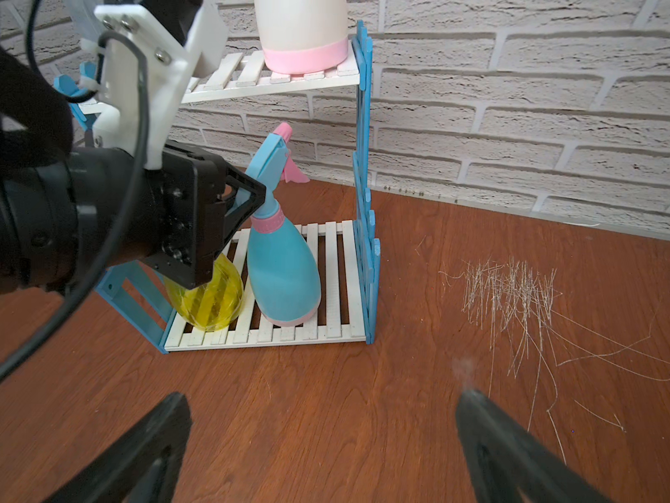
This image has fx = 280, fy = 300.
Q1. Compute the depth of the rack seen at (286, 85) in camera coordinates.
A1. roughly 26.8 centimeters

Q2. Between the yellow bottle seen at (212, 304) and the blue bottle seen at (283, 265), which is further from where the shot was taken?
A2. the yellow bottle

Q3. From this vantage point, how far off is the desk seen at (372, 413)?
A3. roughly 33.7 centimeters

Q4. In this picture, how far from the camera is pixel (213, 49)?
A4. roughly 15.7 centimeters

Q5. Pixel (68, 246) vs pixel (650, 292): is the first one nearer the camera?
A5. yes

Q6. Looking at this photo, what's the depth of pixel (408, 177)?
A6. roughly 59.8 centimeters

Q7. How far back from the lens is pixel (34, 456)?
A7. roughly 32.1 centimeters

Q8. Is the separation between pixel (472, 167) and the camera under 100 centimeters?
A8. yes

